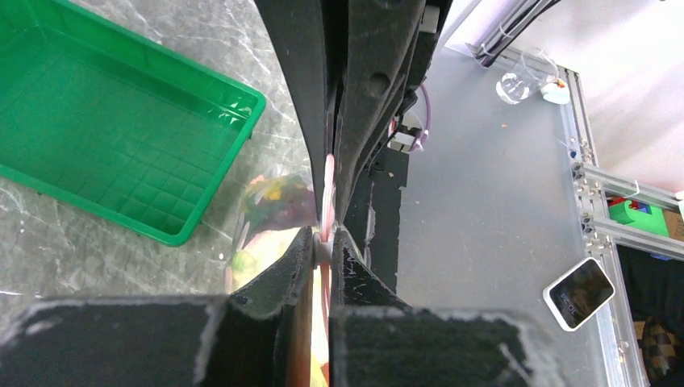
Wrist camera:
**Question:** For this image, determine the depth of pixel (654, 167).
**Answer:** 45.3 in.

**Question:** distance from camera to pixel (208, 164)?
**Answer:** 19.8 in.

**Question:** What's the camera's distance to pixel (461, 301)?
**Answer:** 21.2 in.

**Question:** Depth comparison between pixel (404, 25) and pixel (572, 299): which is farther?
**Answer:** Pixel (572, 299).

**Question:** What's the range from the camera to pixel (164, 85)?
**Answer:** 20.8 in.

**Question:** At what distance from the camera does pixel (141, 27) appear?
**Answer:** 22.0 in.

**Question:** Let me check the distance from pixel (654, 167) to pixel (572, 299).
**Answer:** 35.5 in.

